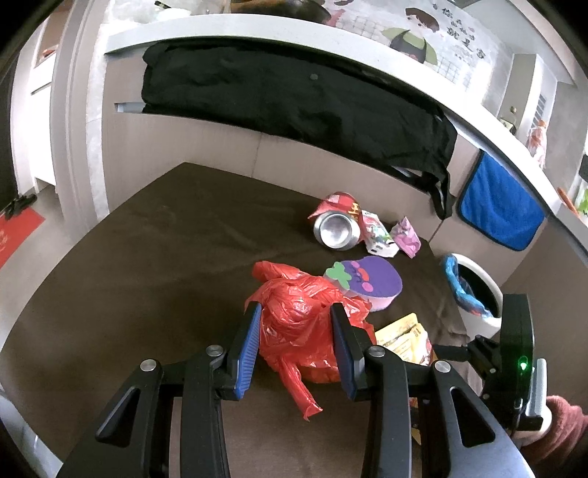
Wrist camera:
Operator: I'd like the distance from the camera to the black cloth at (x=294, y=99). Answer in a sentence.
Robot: From the look of it, the black cloth at (x=294, y=99) is 33.2 cm from the camera.
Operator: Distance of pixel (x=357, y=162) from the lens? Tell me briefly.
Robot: Pixel (x=357, y=162) is at a depth of 40.8 cm.
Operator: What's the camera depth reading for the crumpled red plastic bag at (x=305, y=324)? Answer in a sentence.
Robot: The crumpled red plastic bag at (x=305, y=324) is at a depth of 11.0 cm.
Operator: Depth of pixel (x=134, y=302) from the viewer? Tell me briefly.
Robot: Pixel (x=134, y=302) appears at a camera distance of 17.5 cm.
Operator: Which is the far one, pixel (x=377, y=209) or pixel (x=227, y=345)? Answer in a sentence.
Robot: Of pixel (x=377, y=209) and pixel (x=227, y=345), the one sitting further away is pixel (x=377, y=209).
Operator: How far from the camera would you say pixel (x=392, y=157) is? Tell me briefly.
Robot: Pixel (x=392, y=157) is at a depth of 38.3 cm.
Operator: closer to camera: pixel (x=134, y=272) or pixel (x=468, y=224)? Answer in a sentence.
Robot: Of pixel (x=134, y=272) and pixel (x=468, y=224), nearest the camera position is pixel (x=134, y=272).
